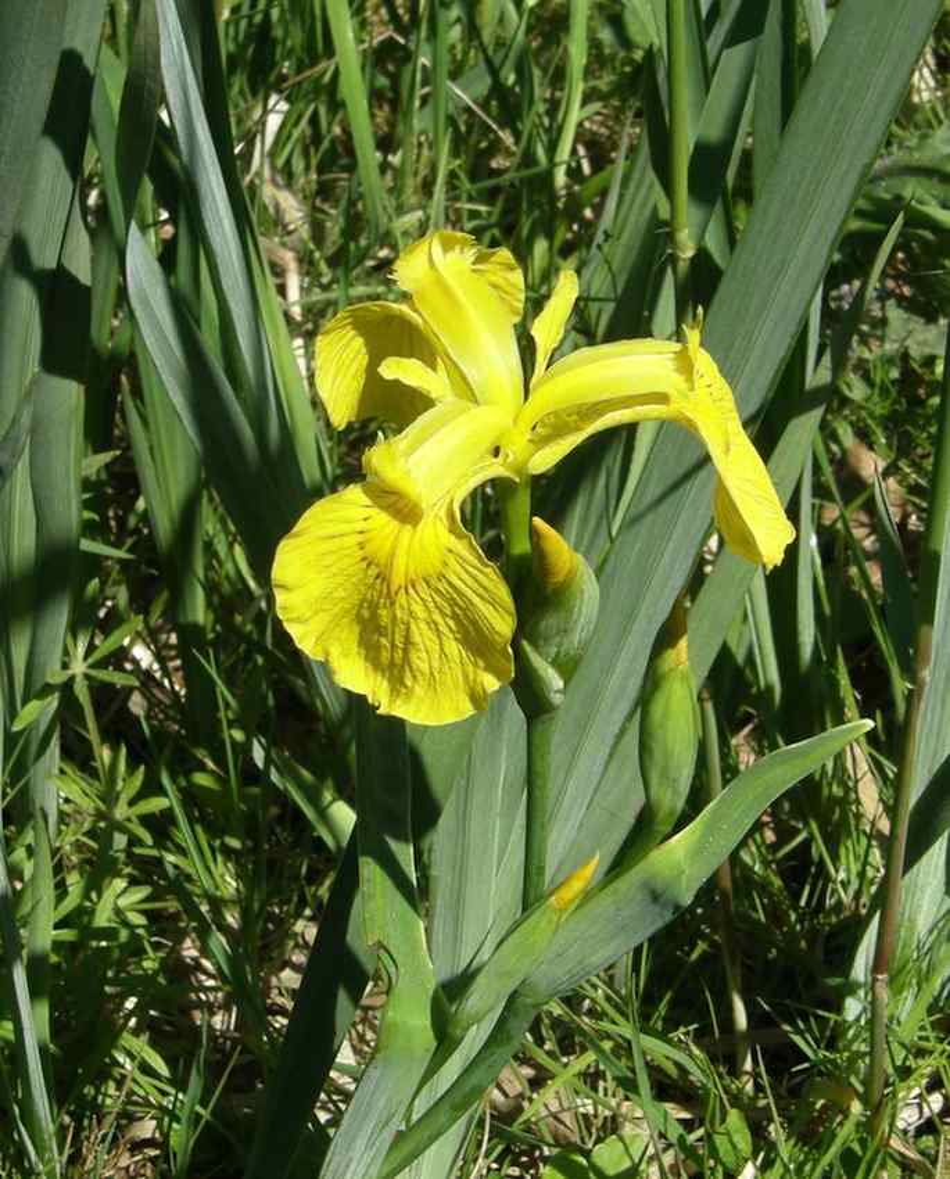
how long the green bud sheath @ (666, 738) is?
0.051m
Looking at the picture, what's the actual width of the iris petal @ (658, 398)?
0.041m
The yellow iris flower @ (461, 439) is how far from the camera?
0.440m
